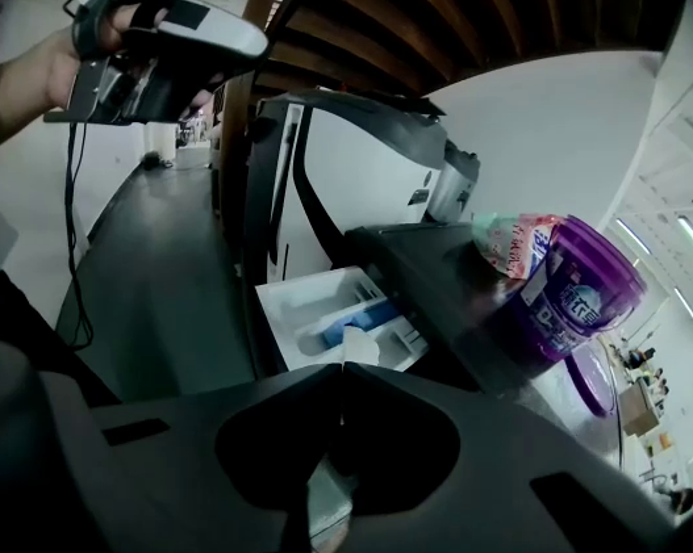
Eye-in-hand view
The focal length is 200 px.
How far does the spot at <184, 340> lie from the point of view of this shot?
83.7cm, roughly.

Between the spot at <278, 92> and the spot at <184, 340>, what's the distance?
They're about 180.1cm apart.

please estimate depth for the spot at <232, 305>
About 107.9cm from the camera.

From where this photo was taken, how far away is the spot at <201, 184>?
It's about 213.1cm away.

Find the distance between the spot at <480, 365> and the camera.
Somewhere near 18.1cm.

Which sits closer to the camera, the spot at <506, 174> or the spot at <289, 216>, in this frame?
The spot at <289, 216>, it seems.

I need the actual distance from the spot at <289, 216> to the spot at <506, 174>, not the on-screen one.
The distance is about 143.0cm.

